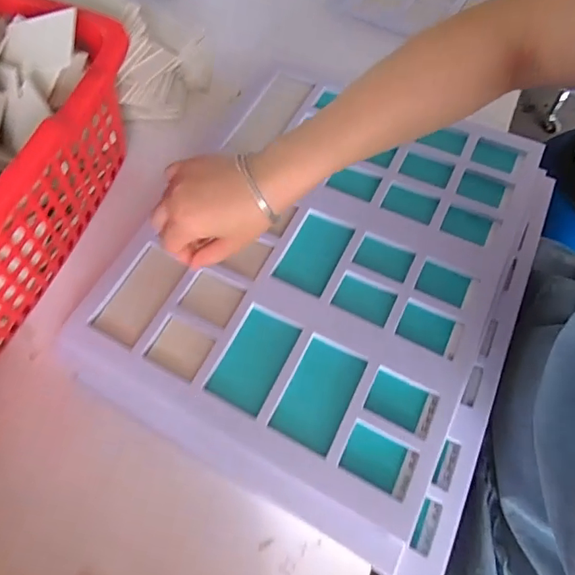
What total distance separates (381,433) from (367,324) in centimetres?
9.3

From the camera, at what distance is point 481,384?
18.19 inches

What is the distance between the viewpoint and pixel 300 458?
42.0 centimetres

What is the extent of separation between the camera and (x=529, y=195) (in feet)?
1.712

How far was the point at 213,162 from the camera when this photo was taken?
388 mm

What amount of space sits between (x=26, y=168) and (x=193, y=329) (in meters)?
0.200

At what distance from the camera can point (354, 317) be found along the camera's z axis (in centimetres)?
46.5

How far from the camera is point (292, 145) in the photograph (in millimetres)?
367

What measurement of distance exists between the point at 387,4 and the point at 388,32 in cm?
3.7

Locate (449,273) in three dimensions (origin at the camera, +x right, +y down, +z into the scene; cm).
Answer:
(15.9, -1.6, 48.7)

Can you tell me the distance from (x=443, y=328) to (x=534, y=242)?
0.147m

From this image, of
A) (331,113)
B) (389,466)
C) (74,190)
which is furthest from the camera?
(74,190)

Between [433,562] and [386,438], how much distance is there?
9.3cm

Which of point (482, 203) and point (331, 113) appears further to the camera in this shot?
point (482, 203)

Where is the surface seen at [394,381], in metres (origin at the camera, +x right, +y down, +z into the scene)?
(0.093, 0.080, 0.446)

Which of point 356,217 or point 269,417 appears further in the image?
point 356,217

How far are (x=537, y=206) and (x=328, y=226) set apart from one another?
225 mm

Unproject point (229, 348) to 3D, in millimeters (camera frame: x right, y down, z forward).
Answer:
(-54, 53, 464)

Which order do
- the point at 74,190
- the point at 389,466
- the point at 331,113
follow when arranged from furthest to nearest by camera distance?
the point at 74,190 → the point at 389,466 → the point at 331,113

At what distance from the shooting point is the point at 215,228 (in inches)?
15.04

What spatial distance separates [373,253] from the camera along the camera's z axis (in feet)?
1.642

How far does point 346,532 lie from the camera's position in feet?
1.326

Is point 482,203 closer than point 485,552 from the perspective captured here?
No
